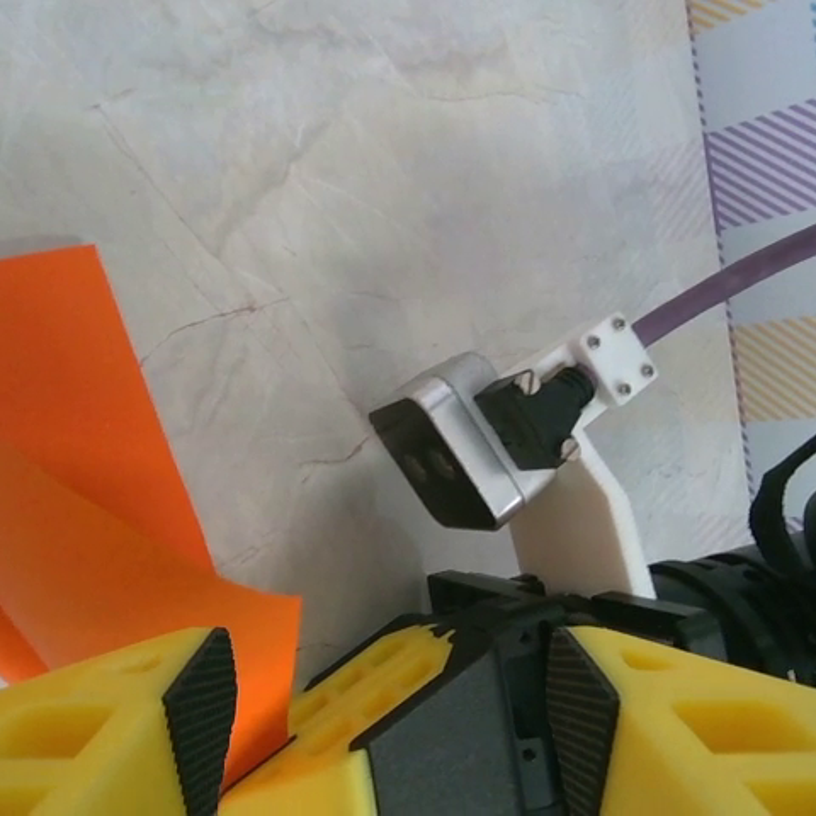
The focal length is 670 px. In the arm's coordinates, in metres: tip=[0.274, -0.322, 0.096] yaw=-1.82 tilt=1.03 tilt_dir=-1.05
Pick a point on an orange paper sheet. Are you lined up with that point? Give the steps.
Orange paper sheet: at (22, 510)
Spot straight below the gripper: (133, 624)
Error right in the picture ≈ -0.022 m
Error up in the picture ≈ 0.022 m
Picture right, in the arm's axes = (cos(yaw), sin(yaw)) = (cos(-1.82), sin(-1.82)) = (-0.247, -0.969)
Picture up, in the arm's axes = (-sin(yaw), cos(yaw)) = (0.969, -0.247)
Move = error right × picture right + error up × picture up = -0.022 × (-0.247, -0.969) + 0.022 × (0.969, -0.247) = (0.027, 0.016) m
Goal = tip + move = (0.274, -0.322) + (0.027, 0.016) = (0.301, -0.306) m
Length of the move = √(0.027² + 0.016²) = 0.031 m
Lined up (within 0.02 m)? 0.031 ≥ 0.02, so no
